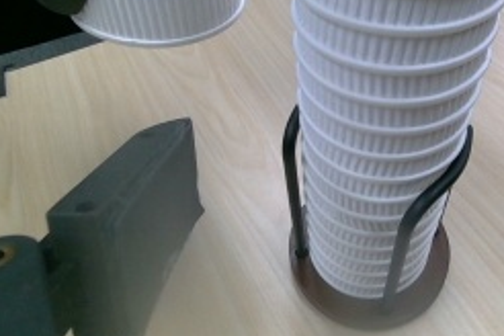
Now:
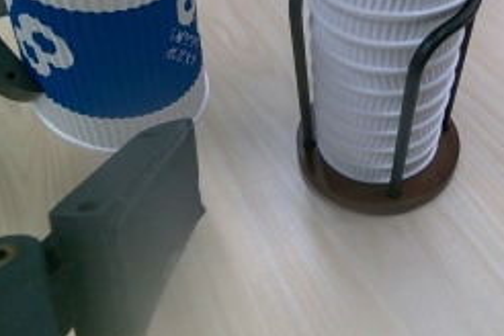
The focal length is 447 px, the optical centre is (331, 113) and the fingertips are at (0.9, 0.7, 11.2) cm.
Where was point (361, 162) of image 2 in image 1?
[353, 275]
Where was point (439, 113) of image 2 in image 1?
[433, 225]
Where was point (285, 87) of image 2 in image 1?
[277, 183]
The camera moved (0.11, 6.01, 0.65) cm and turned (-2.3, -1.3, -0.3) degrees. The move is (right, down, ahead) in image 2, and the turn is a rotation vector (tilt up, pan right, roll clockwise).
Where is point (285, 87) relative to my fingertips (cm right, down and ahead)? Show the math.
Same point in image 1: (277, 183)
Lens distortion: small
Without the rotation = (277, 183) rotated by (2.3, 1.3, 0.3) degrees = (287, 164)
Parallax in y = 164 - 87 = 77 px
Pixels from centre = 164 - 113 = 51 px
Depth = (focal length · move down - pixels from centre · move ahead) / parallax = (447 · 6.01 - 51 · 0.65) / 77 = (2686.47 - 33.15) / 77 = 2653.32 / 77 = 34.5 cm
Right of the camera = (x - centre x) · depth / focal length = (285 - 331) · 34.5 / 447 = -3.6 cm
Down from the camera = (y - centre y) · depth / focal length = (87 - 113) · 34.5 / 447 = -2.0 cm
From the fingertips = (right, down, depth) - fingertips = (-3.6, -2.0, 34.5) - (0.9, 0.7, 11.2) = (-4.5, -2.7, 23.3) cm
Is that point where the fingertips would close? no
